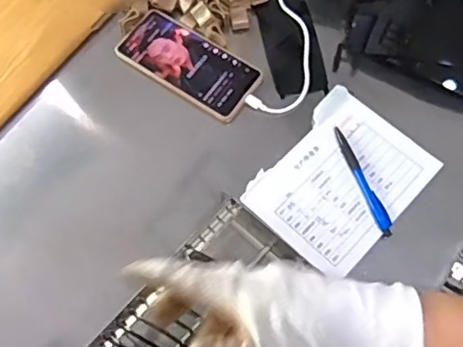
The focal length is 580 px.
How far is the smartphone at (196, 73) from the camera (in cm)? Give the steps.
Edge pixels: (131, 29), (245, 99)
True size across the view ≈ 15.2 cm
Size in the image = √((245 − 131)² + (99 − 29)²) = 134 px
Depth = focal length × true size / size in the image = 580 × 15.2 / 134 = 65.8 cm
